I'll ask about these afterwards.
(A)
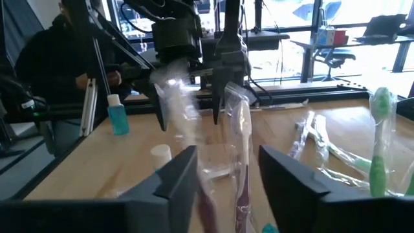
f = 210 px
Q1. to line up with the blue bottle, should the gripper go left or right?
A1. left

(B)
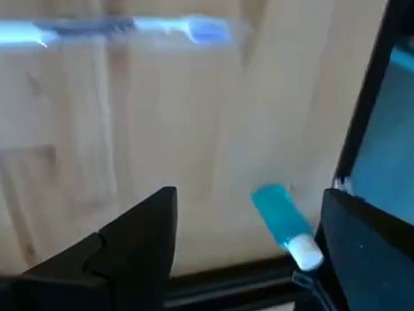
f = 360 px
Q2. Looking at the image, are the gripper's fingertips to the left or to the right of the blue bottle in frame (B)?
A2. left

